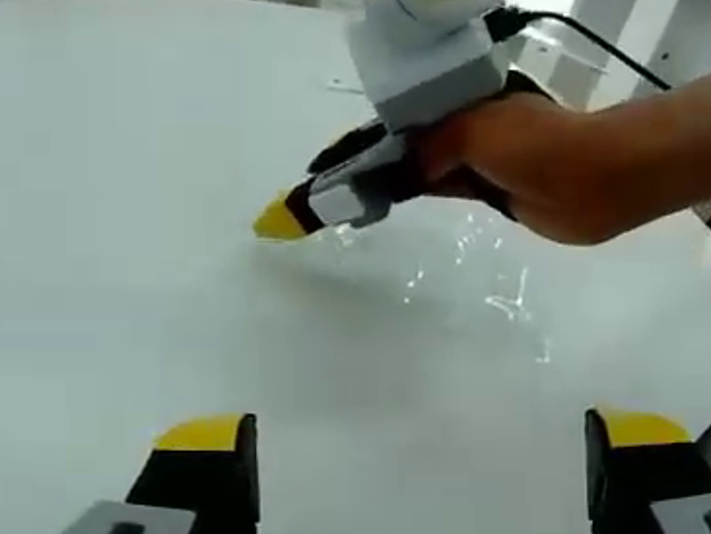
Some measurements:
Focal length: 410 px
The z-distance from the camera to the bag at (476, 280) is 32 centimeters.
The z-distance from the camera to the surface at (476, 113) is 18 centimeters.
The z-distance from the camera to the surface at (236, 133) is 39 centimeters.
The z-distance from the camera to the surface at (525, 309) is 31 centimeters.
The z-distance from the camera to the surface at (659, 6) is 288 centimeters.
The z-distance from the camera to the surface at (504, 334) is 28 centimeters.
